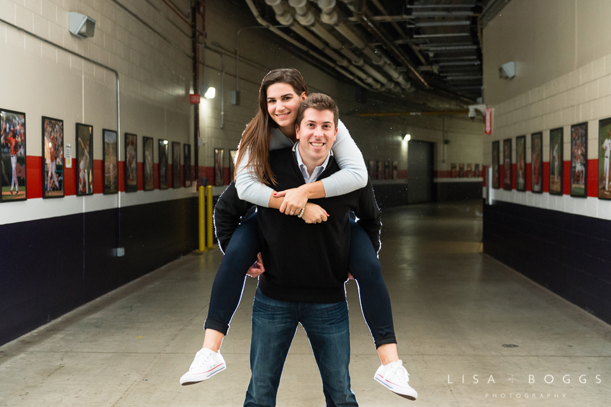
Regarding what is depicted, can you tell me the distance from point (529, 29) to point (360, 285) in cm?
629

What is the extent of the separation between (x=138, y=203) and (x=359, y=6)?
165 inches

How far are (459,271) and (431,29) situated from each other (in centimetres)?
421

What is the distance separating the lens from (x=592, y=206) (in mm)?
5254

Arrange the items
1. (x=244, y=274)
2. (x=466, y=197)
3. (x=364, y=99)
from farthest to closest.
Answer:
(x=466, y=197)
(x=364, y=99)
(x=244, y=274)

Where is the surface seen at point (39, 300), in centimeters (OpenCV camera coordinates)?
(-213, 78, 477)

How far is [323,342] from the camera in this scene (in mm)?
2072

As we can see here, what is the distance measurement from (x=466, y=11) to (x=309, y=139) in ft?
24.7

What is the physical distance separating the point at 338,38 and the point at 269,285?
899cm

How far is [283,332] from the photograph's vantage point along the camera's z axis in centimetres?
207

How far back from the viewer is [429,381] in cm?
358

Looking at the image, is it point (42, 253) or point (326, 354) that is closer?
point (326, 354)

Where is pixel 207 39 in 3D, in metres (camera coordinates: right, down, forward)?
(-1.56, -2.61, 9.48)

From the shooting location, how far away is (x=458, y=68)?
13.0 metres

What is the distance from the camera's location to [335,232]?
193cm

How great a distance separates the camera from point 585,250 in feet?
17.7

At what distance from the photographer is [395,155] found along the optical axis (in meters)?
21.1

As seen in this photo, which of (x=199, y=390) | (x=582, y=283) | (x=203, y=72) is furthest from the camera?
(x=203, y=72)

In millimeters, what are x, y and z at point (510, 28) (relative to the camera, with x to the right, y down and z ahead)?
(2786, -2367, 8094)

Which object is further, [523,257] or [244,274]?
[523,257]

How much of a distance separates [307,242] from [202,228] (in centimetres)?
763

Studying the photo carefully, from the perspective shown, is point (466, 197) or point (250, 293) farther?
point (466, 197)

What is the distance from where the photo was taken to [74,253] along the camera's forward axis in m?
5.40
